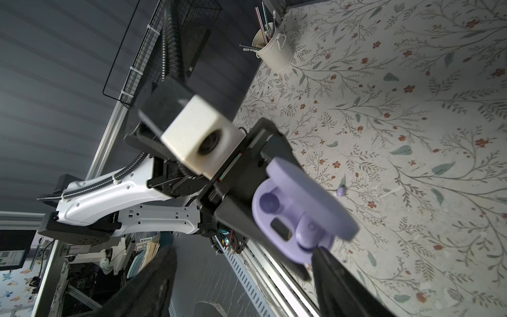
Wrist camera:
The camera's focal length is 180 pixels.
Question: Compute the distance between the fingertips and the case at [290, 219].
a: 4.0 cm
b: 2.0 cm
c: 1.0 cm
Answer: a

